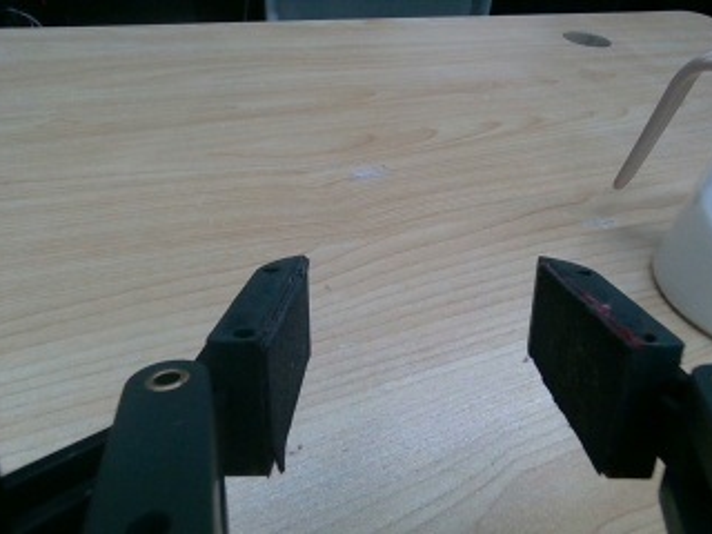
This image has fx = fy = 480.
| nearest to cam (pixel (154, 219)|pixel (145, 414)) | Pixel (145, 414). |
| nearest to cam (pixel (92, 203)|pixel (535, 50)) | Pixel (92, 203). |
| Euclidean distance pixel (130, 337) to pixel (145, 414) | 131 millimeters. |
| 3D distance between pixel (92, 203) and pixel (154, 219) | 34 millimeters. |
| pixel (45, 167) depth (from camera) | 255 millimeters. |
